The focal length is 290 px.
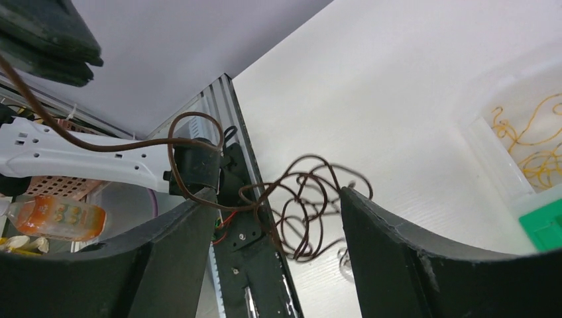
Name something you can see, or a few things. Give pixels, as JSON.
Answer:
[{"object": "clear bin", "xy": [484, 136]}]

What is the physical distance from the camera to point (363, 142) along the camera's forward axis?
1.383ft

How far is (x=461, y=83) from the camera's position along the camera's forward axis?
1.236 ft

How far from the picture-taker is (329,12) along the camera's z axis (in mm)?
565

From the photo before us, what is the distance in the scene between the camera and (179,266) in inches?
3.72

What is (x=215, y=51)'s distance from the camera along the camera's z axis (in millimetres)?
633

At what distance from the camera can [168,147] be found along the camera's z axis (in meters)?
0.396

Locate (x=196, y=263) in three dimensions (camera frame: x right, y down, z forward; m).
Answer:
(-0.033, 0.041, 0.113)

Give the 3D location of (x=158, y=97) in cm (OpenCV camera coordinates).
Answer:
(-28.9, -15.1, 68.2)

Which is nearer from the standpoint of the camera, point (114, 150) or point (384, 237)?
point (384, 237)

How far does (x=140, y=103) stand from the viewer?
683 mm

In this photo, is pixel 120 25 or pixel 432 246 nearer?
pixel 432 246

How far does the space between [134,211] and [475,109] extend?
0.678 meters

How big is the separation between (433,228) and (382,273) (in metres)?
0.289

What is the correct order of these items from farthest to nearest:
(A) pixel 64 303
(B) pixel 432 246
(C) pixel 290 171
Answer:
(C) pixel 290 171 → (B) pixel 432 246 → (A) pixel 64 303

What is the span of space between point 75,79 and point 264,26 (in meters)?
0.609

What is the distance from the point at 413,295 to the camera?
0.068 m

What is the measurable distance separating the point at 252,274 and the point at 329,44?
424 millimetres
